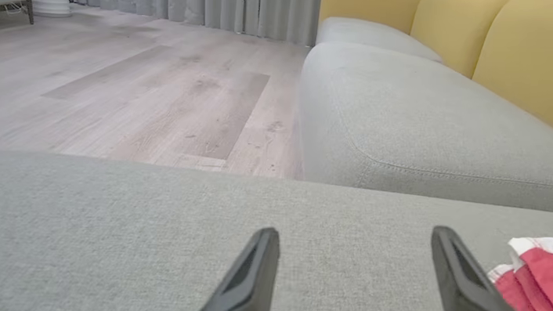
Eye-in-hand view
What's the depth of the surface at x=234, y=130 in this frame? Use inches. 58.3 inches
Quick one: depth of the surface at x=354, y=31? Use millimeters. 1986 millimeters
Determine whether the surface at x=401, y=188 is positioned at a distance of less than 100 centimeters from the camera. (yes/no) Yes
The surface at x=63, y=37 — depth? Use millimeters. 2432 millimeters
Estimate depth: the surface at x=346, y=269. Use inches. 9.4 inches
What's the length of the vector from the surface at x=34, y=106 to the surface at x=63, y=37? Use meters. 1.130 meters
